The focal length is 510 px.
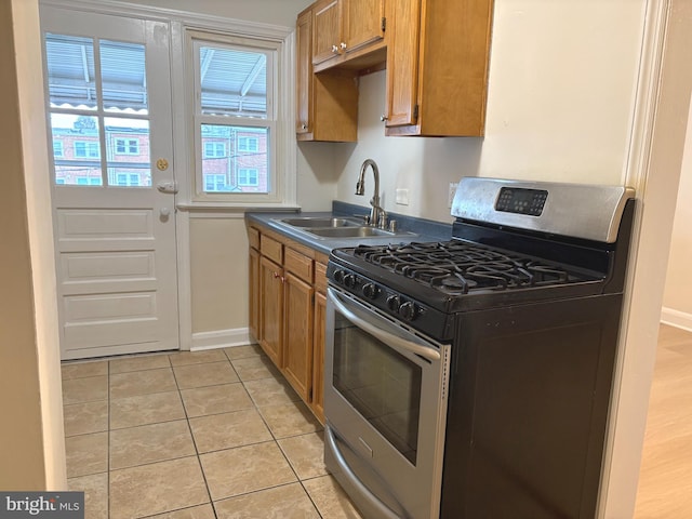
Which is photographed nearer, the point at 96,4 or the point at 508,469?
the point at 508,469

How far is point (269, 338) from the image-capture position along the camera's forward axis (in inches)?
120

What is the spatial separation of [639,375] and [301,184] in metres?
2.46

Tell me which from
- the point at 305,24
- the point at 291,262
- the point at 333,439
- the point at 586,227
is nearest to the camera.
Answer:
the point at 586,227

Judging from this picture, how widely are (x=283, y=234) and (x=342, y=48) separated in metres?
1.01

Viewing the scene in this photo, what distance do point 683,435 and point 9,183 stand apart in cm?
293

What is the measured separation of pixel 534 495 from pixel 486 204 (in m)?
1.00

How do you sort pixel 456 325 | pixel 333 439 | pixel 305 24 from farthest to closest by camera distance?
pixel 305 24
pixel 333 439
pixel 456 325

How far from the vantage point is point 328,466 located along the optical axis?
2.07m

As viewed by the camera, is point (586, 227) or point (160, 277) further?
point (160, 277)

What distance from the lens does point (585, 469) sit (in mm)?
1611

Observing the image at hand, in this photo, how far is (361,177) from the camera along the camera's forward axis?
2838 mm

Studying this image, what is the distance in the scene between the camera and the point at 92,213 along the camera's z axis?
10.1 feet

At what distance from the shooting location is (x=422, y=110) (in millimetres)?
2023

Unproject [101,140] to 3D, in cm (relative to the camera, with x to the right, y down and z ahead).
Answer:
(-146, -71, 301)

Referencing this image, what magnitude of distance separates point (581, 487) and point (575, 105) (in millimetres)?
1246

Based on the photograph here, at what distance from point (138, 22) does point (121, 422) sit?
7.41 ft

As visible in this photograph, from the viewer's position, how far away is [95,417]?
2.50 meters

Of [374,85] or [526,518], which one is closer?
[526,518]

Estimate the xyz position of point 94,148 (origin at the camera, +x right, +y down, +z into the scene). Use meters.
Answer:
(-1.50, -0.66, 3.01)

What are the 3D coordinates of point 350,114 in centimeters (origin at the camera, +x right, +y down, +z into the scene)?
(3, -92, 320)

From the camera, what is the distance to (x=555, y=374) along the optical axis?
1460 millimetres

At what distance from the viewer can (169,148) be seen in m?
3.16
